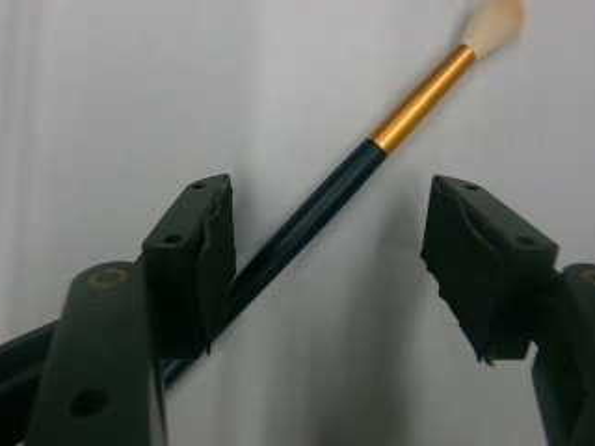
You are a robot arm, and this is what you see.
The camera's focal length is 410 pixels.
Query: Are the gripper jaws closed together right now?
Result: No, they're open with a wide gap between them.
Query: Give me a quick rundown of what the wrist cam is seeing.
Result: A brush with a dark handle, a gold-coloured ferrule and pale bristles lies diagonally on a plain whitish surface. Two dark gripper fingers come in from the left and right edges, and the left one covers part of the handle.
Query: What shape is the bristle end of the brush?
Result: It's a soft, rounded tuft that flares out from the ferrule.
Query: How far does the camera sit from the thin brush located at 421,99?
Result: It's 10.5 cm away.
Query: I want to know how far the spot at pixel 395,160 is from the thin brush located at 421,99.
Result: About 1.7 cm apart.
